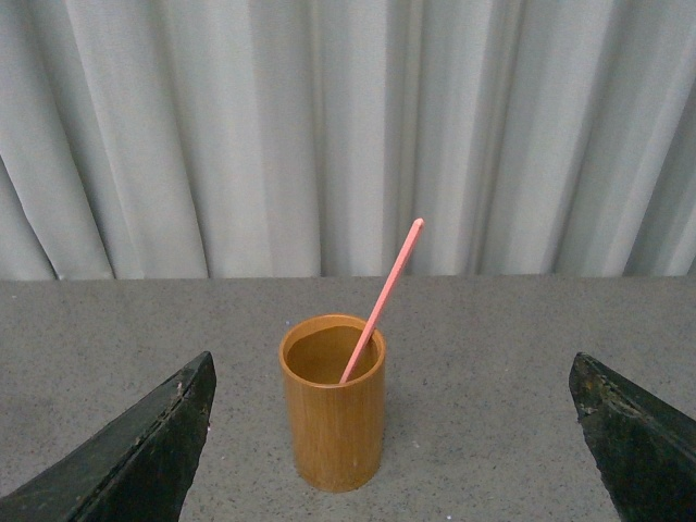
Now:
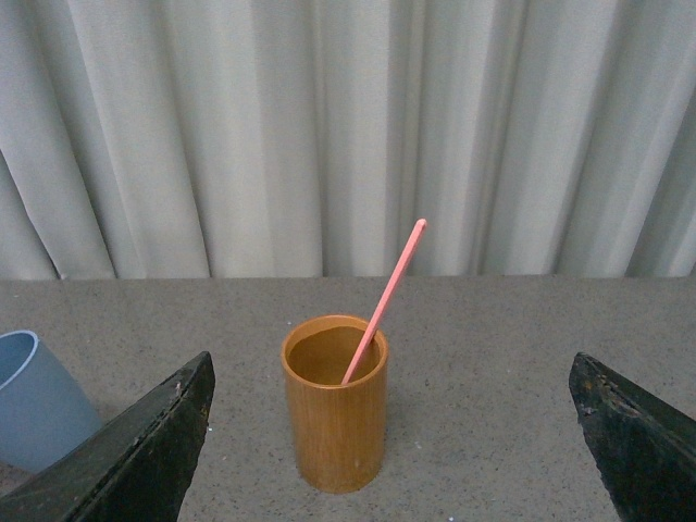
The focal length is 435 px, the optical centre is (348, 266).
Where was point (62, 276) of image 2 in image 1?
[60, 277]
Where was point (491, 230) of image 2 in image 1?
[488, 229]
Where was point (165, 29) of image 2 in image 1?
[163, 30]
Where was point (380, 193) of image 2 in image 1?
[377, 192]
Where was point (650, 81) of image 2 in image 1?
[647, 81]
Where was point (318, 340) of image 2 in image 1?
[316, 340]
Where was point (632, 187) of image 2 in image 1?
[629, 187]
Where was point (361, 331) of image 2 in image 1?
[359, 330]
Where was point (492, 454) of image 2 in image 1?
[489, 452]
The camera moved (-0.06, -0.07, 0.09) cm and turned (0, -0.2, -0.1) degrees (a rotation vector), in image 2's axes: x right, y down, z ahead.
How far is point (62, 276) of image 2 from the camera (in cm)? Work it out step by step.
In image 1: (60, 277)
Lens distortion: small
Corrected for the turn = (60, 277) rotated by (0, 0.2, 0.1) degrees = (62, 276)
Shift in x = 62 - 62 = 0 px, too small to triangulate
Estimated depth: about 64.2 cm
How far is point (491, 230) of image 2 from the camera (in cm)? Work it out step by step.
In image 1: (488, 229)
Lens distortion: small
Corrected for the turn = (488, 229) rotated by (0, 0.2, 0.1) degrees = (490, 229)
Shift in x = 490 - 491 = -1 px, too small to triangulate
Estimated depth: about 68.1 cm
